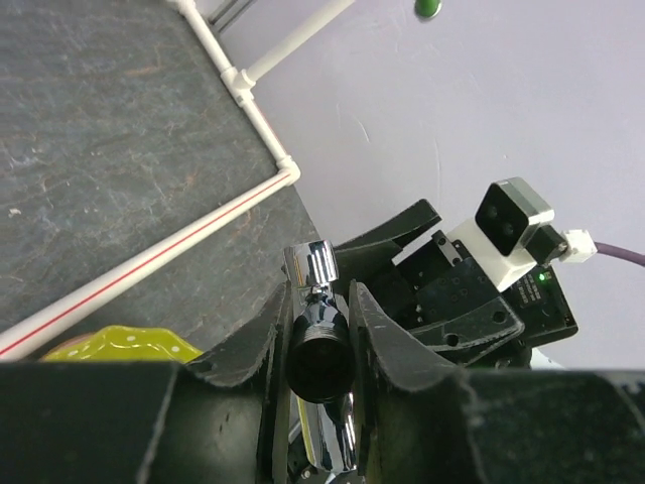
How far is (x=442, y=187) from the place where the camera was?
0.725 m

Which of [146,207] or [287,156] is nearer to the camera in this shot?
[146,207]

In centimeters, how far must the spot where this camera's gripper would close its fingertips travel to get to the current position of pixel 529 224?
16.5

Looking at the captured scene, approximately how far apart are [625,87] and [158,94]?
2.263 ft

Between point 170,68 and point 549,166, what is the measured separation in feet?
2.087

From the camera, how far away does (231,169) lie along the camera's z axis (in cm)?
64.5

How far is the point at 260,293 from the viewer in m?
0.581

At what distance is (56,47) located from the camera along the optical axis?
46.4cm

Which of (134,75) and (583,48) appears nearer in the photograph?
(134,75)

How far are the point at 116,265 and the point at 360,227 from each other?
1.617 ft

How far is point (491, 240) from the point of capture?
28.2 centimetres

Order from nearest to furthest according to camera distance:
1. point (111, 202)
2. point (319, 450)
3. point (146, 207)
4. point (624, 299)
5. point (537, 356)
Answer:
point (319, 450) → point (537, 356) → point (111, 202) → point (146, 207) → point (624, 299)

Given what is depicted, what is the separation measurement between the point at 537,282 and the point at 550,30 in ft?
1.644

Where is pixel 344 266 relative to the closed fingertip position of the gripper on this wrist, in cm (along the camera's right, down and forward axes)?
(1.3, -0.2, 13.4)

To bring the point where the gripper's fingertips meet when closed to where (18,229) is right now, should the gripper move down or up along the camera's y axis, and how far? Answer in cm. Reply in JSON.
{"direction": "up", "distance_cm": 3.2}

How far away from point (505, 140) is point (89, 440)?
73.5 centimetres

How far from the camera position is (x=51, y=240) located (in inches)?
14.65

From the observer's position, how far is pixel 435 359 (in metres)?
0.083

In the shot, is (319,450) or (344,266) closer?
(319,450)

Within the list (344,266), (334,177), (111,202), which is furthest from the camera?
(334,177)

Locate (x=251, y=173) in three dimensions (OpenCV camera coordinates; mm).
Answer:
(-134, -123, 690)

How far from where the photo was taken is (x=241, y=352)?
8.5cm

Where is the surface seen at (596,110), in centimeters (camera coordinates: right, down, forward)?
(41.2, -20.6, 60.0)

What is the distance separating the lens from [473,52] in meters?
0.657

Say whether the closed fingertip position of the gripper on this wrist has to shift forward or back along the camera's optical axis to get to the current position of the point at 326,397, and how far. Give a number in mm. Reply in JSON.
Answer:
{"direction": "back", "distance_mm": 30}

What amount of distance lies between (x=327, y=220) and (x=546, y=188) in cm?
41.2

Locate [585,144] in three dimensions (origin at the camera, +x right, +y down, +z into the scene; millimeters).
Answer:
(406, -157, 617)
